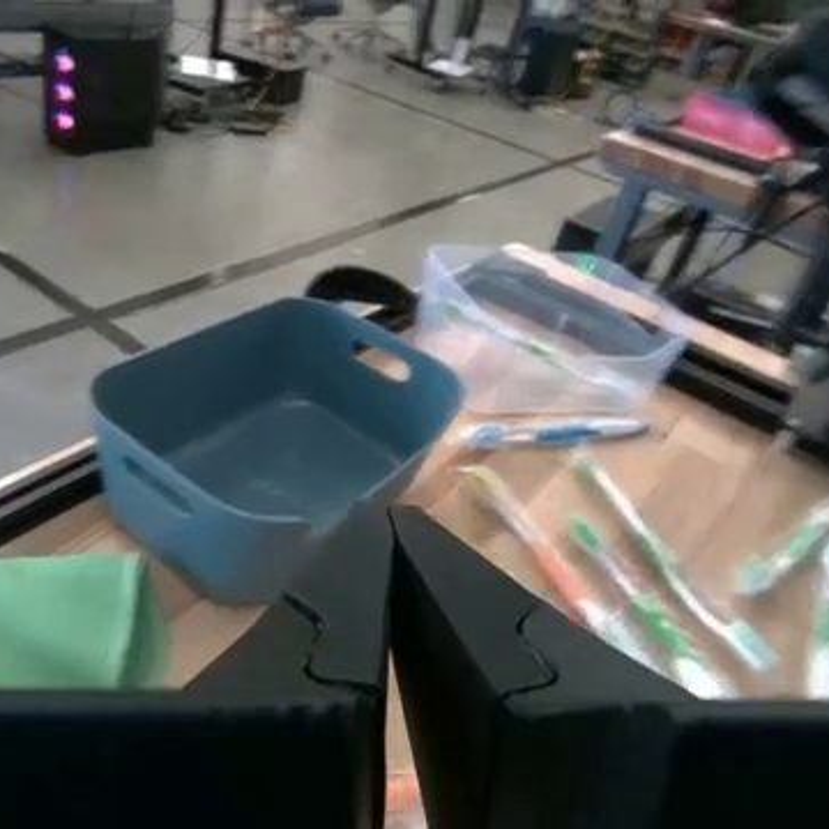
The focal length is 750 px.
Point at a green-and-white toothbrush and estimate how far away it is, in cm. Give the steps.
Position in the image: (728, 625)
Edges: (575, 465), (768, 669)
Span in the image = √((768 − 575)² + (669 − 465)²) = 281 px
True span ≈ 18.0 cm
Distance from the camera = focal length × true span ÷ span in the image = 750 × 18.0 ÷ 281 = 48.0 cm
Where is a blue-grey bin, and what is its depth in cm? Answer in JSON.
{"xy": [261, 434], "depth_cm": 50.5}
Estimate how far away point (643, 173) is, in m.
1.59
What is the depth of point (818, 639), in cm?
44.1
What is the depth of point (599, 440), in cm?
58.5
